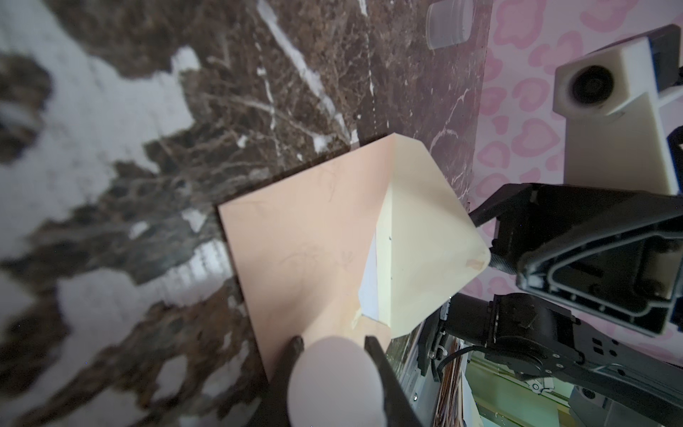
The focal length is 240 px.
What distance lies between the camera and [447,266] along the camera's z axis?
162 millimetres

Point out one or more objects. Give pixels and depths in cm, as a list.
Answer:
- small white cap-like cylinder [447, 24]: 16.0 cm
- letter [369, 285]: 14.6 cm

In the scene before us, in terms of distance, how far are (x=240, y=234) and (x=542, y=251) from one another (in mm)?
142

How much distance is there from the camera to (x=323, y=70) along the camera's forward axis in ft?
0.28

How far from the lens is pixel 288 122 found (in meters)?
0.08

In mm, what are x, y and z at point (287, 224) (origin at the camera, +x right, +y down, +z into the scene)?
(-15, 4, 81)

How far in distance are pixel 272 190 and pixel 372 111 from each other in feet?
0.24

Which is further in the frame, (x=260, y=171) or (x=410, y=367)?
(x=410, y=367)

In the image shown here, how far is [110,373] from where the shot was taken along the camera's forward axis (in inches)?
1.91

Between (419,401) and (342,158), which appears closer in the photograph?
(342,158)

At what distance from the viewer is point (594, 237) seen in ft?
0.37

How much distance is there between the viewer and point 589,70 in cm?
13.8

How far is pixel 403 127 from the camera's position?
157mm

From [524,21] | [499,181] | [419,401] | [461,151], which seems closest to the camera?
[419,401]

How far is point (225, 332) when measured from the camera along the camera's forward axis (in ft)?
0.23

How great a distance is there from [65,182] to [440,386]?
9.5 cm

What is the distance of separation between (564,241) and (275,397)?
144 mm

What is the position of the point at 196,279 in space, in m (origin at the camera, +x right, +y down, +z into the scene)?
(-0.034, 0.016, 0.060)
